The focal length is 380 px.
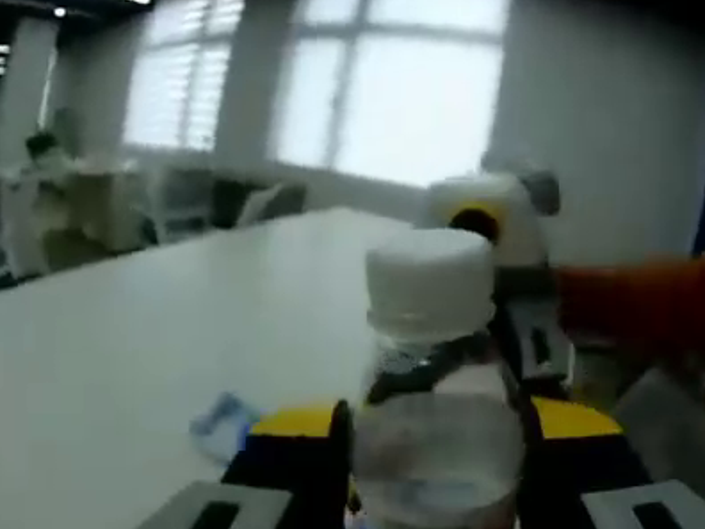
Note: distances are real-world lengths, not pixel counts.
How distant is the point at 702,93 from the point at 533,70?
1270 millimetres

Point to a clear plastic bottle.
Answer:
(437, 439)

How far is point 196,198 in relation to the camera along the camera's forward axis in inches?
100.99

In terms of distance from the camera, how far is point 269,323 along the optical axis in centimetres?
78.7

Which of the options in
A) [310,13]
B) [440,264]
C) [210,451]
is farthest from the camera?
[310,13]

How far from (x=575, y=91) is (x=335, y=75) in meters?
1.760

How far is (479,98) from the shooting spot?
226.7cm

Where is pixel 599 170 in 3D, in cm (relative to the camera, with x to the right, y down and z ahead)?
(156.3, -60.7, 199.6)

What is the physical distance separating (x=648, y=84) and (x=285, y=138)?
275.0 centimetres

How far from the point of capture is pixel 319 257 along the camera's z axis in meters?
1.287

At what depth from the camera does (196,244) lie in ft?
4.032

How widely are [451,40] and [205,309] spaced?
2405 mm

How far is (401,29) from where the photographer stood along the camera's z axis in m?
2.368

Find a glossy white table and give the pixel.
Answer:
[79,394]

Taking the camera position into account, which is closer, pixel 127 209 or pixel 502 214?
pixel 502 214

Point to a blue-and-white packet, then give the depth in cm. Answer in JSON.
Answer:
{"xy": [226, 426], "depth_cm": 45.7}

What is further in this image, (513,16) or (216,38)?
(216,38)

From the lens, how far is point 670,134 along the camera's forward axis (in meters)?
1.708

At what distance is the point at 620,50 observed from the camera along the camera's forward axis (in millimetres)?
1726

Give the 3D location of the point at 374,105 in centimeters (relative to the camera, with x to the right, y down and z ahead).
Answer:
(13.0, -114.8, 258.6)
